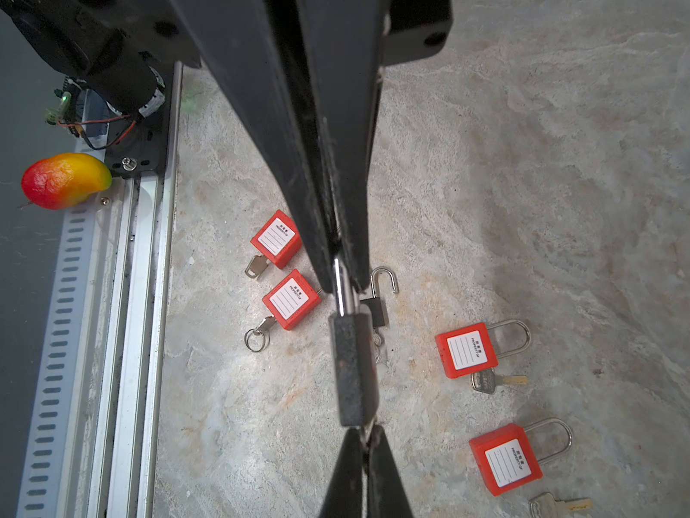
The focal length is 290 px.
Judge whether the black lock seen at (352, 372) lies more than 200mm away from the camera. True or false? false
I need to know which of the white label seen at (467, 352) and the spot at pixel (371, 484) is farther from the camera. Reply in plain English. For the white label seen at (467, 352) versus the spot at pixel (371, 484), the deeper object is the white label seen at (467, 352).
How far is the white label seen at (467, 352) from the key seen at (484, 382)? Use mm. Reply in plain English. The estimated distance from the key seen at (484, 382) to the white label seen at (467, 352) is 37mm.
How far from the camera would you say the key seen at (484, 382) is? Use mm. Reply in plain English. Along the camera's viewing axis, the key seen at (484, 382) is 268mm out.
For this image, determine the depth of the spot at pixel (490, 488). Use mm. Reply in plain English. The spot at pixel (490, 488) is at a depth of 230mm.
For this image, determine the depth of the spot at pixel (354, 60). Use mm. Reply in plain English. Seen from the camera, the spot at pixel (354, 60) lies at a depth of 63mm.
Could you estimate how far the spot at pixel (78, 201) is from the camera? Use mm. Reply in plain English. From the viewpoint of this photo, the spot at pixel (78, 201) is 347mm away.
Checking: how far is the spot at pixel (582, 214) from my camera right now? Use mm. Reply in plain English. In camera coordinates, the spot at pixel (582, 214) has a depth of 301mm.
